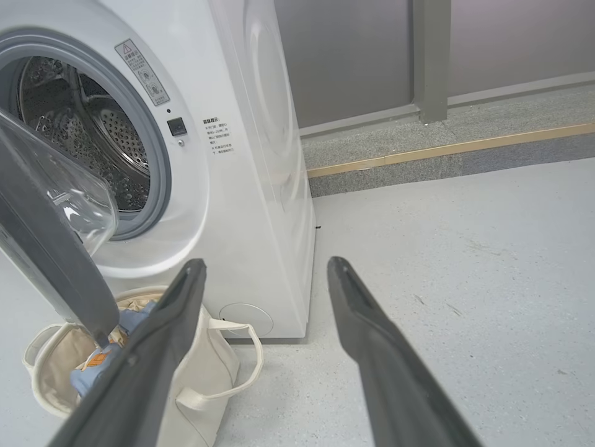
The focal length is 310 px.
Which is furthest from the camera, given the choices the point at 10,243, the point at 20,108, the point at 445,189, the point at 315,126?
the point at 315,126

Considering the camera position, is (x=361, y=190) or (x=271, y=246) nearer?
(x=271, y=246)

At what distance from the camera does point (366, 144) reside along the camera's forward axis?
1.158 meters

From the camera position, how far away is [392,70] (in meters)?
1.210

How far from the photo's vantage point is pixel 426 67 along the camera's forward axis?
1085mm

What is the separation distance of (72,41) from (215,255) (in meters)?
0.362

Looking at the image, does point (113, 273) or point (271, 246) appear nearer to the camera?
point (271, 246)

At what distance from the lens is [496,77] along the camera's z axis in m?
1.169

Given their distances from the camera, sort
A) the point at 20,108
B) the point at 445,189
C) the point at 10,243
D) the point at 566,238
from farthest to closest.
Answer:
the point at 445,189, the point at 566,238, the point at 20,108, the point at 10,243

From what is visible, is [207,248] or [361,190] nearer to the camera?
[207,248]

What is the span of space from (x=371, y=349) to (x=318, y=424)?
0.525 meters

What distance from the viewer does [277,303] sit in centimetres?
56.7

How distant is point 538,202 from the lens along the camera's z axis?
0.888 metres

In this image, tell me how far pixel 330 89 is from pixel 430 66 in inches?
14.41

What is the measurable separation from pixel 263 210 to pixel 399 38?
41.12 inches

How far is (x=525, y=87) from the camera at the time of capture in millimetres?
1177

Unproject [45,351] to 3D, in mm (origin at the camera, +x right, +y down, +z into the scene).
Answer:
(-429, 219, 470)

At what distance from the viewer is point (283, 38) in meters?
1.128

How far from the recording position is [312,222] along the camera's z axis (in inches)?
35.14

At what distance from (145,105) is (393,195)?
853 millimetres

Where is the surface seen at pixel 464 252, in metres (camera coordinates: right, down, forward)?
(0.406, 0.072, 0.783)

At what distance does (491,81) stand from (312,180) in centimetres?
76.8

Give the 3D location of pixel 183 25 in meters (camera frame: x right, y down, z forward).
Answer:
(-0.128, -0.223, 0.326)
